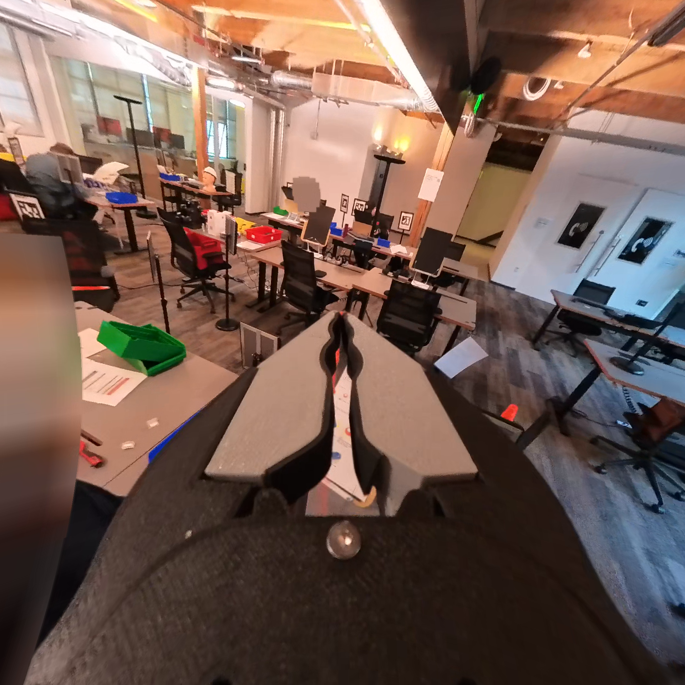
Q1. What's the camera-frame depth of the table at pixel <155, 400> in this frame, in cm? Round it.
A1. 129

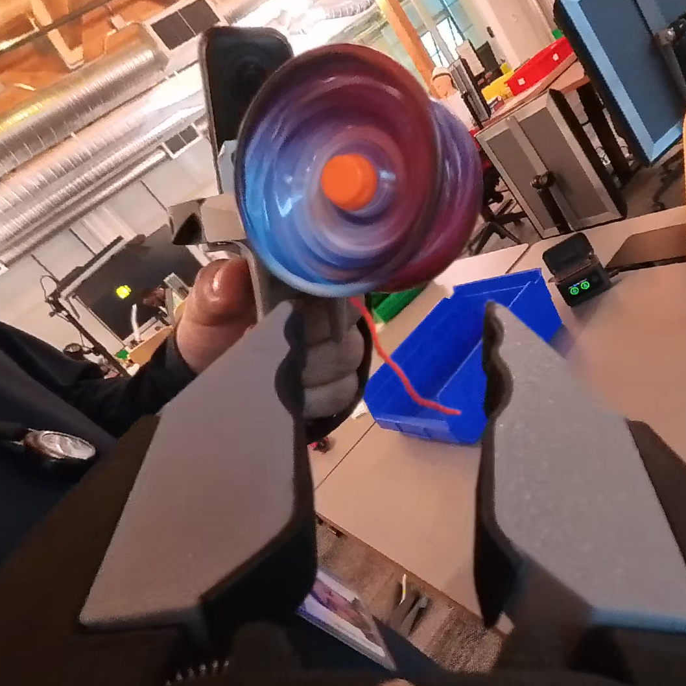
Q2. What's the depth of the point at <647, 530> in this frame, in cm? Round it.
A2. 7

